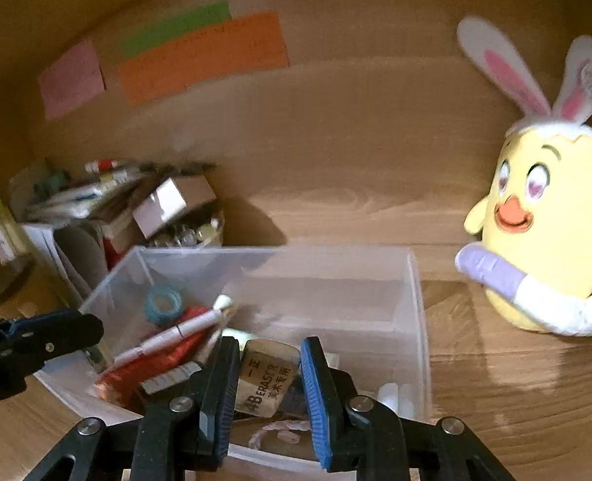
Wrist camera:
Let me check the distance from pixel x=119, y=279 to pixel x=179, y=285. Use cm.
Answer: I'd say 6.3 centimeters.
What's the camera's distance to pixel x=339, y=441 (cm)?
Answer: 6.3 centimeters, roughly.
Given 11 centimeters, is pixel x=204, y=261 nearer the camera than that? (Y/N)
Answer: N
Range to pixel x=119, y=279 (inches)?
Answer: Estimated at 9.7 inches.
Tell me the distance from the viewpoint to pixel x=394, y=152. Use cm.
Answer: I'd estimate 29.7 centimeters.
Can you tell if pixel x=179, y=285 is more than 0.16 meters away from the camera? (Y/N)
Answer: Y
